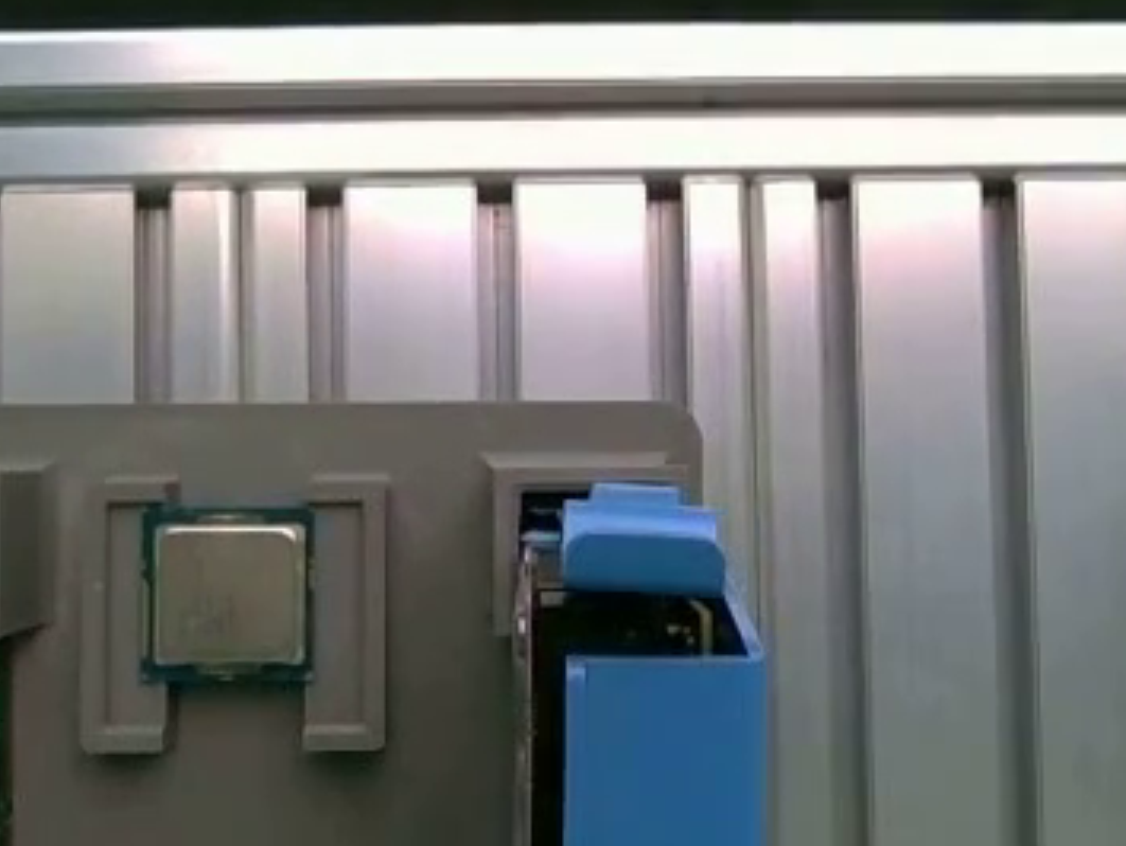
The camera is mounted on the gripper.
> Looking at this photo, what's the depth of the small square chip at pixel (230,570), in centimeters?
27.0
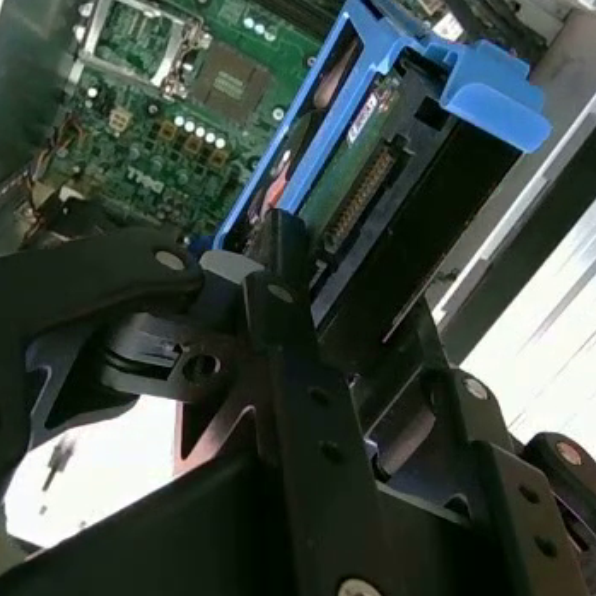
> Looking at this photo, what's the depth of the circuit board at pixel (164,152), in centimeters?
44.7
